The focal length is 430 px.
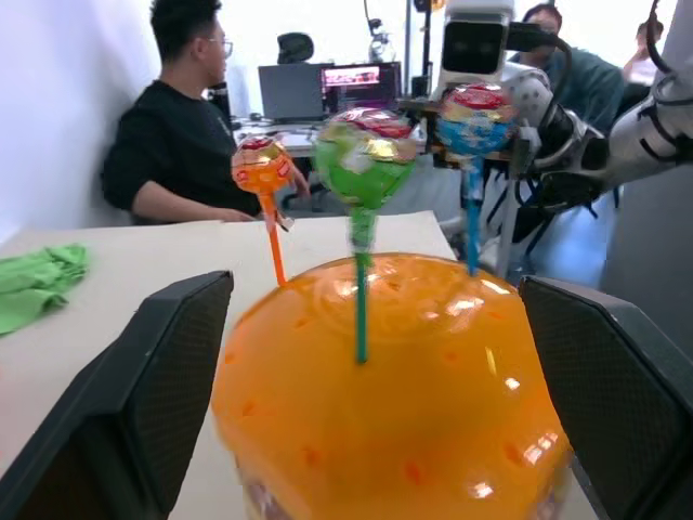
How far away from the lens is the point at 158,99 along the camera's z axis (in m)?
1.064

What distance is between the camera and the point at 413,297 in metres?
0.181

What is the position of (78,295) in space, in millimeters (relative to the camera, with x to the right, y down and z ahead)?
(-374, 48, 589)

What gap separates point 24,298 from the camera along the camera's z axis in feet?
1.875

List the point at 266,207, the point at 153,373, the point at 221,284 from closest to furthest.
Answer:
the point at 153,373 < the point at 221,284 < the point at 266,207

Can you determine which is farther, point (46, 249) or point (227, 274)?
point (46, 249)

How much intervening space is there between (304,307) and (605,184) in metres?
0.401

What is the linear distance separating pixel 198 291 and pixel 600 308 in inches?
2.91

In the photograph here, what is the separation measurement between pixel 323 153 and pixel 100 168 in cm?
95.5

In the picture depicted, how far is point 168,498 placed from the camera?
0.222 feet

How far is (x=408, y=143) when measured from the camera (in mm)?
172

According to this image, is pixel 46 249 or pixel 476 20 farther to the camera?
pixel 46 249

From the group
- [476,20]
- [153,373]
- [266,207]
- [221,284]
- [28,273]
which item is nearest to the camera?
[153,373]

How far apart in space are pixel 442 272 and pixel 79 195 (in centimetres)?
91.6

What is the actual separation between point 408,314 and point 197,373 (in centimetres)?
10.6

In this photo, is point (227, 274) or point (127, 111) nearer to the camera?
point (227, 274)

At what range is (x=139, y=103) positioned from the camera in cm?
104.1

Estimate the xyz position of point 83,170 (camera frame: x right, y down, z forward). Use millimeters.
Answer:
(-556, -191, 895)

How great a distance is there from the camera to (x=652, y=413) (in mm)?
61

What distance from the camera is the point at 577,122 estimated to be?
426 mm

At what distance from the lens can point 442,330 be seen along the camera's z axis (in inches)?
6.38

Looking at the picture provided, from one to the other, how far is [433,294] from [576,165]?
34.7 centimetres

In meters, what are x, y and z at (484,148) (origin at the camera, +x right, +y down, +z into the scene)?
(0.060, -0.049, 0.184)
